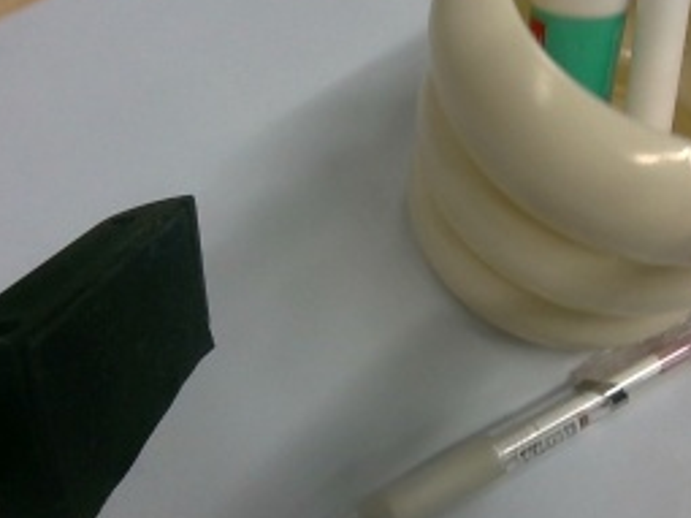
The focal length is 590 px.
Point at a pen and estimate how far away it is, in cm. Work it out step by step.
Position in the image: (551, 424)
Edges: (539, 399), (564, 441)
Span in the image = √((564 - 539)² + (441 - 399)²) = 49 px
Physical span ≈ 1.3 cm
Depth = focal length × physical span / span in the image = 590 × 1.3 / 49 = 15.7 cm
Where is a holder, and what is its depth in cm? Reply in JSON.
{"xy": [616, 199], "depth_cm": 10.9}
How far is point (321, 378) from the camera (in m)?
0.170
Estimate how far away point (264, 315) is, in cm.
17.7
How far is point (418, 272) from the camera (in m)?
0.189
